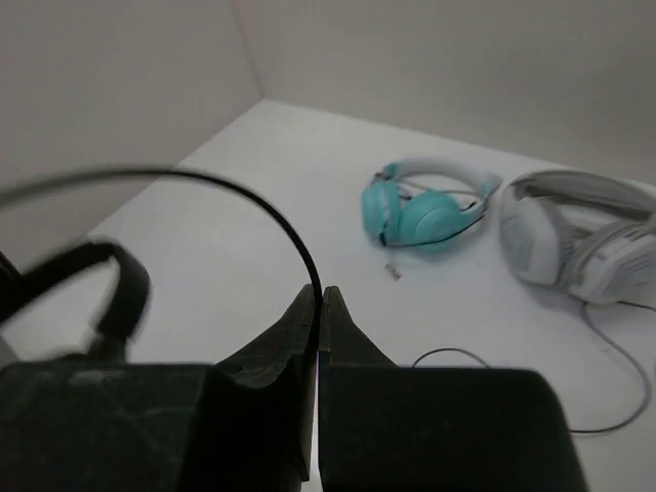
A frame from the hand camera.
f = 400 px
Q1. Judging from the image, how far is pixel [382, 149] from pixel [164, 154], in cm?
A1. 43.2 centimeters

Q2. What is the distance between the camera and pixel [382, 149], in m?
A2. 0.741 meters

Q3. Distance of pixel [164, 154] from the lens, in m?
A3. 0.798 meters

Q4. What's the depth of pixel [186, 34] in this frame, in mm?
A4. 742 millimeters

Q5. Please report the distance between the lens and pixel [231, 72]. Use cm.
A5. 85.5 centimeters

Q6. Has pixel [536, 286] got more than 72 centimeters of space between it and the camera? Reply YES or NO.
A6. NO

